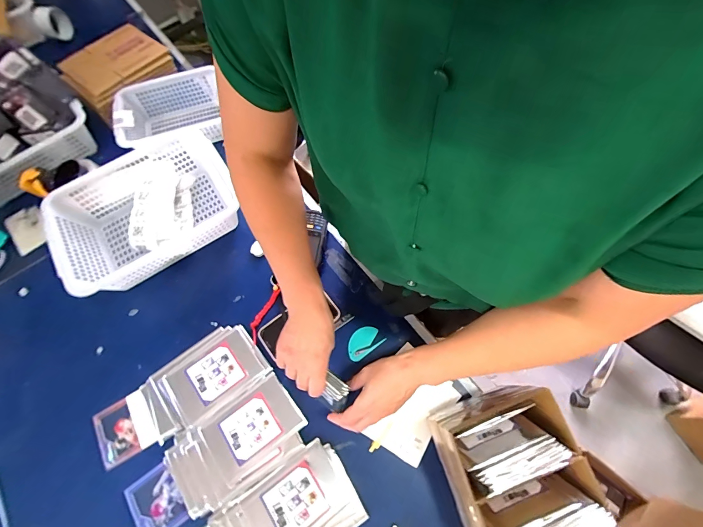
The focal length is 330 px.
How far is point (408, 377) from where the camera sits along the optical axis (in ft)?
1.435

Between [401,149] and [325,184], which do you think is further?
[325,184]

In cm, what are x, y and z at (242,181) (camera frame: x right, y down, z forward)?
(-13.0, -9.8, 39.8)

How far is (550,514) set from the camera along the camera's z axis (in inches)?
15.59

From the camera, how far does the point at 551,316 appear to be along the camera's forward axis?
32.7 centimetres

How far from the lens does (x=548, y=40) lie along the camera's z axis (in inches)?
5.79

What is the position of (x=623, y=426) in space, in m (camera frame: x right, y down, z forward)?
(1.038, 0.623, 1.272)

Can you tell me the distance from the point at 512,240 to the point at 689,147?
0.310 ft

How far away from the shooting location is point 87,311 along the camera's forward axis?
2.448 ft

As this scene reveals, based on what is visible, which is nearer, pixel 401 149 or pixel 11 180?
pixel 401 149

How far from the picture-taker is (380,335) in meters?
0.641

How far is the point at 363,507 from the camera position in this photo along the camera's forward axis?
532mm

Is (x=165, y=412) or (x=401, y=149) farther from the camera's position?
(x=165, y=412)

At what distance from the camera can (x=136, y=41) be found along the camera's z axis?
928mm

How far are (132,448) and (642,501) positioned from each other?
4.513 ft

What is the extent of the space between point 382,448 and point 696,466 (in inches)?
54.01

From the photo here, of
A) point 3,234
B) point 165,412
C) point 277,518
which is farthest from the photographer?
point 3,234

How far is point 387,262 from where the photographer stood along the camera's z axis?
0.378 m

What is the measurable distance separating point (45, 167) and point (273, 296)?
64.8 cm

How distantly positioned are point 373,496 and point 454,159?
21.75 inches

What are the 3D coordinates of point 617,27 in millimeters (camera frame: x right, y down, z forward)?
(107, -95, 134)

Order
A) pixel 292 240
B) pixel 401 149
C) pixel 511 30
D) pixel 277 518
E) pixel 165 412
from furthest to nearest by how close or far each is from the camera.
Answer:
pixel 165 412 > pixel 277 518 > pixel 292 240 > pixel 401 149 > pixel 511 30

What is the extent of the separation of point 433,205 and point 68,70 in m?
1.089
